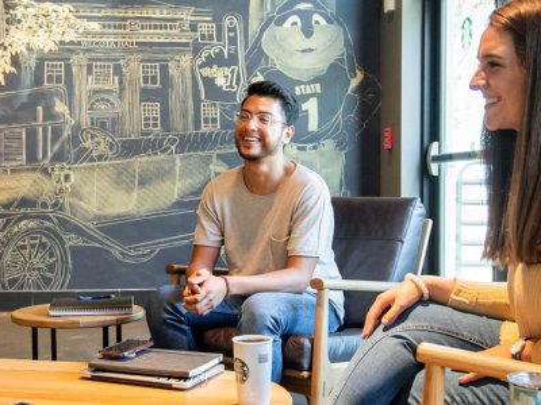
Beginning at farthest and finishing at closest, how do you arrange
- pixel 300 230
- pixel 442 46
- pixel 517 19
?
pixel 442 46
pixel 300 230
pixel 517 19

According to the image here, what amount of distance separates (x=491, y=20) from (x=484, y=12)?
9.56ft

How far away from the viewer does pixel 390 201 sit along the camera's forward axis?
324 cm

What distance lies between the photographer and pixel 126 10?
209 inches

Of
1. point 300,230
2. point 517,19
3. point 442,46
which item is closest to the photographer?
point 517,19

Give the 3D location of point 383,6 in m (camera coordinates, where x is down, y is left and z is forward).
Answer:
(-1.23, -0.70, 5.36)

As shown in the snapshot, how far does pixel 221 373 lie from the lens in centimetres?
207

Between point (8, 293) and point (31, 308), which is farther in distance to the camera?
point (8, 293)

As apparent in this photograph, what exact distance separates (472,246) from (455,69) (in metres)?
1.01

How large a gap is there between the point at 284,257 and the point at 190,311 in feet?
1.31

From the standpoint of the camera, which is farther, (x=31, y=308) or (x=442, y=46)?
(x=442, y=46)

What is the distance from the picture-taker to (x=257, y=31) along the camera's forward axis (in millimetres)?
5407

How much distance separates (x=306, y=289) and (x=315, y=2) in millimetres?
3023

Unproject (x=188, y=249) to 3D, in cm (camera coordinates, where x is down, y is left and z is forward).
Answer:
(30, 53, 542)

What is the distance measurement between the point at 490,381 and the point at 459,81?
134 inches

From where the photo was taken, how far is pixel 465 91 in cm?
474

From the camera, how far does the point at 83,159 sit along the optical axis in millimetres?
5290

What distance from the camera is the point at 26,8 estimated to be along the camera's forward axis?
5.19 metres

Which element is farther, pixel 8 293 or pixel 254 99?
pixel 8 293

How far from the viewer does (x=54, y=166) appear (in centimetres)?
527

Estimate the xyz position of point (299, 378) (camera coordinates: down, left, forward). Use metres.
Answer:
(0.55, -0.09, 2.63)

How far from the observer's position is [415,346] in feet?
6.04

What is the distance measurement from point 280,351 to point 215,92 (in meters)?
3.04
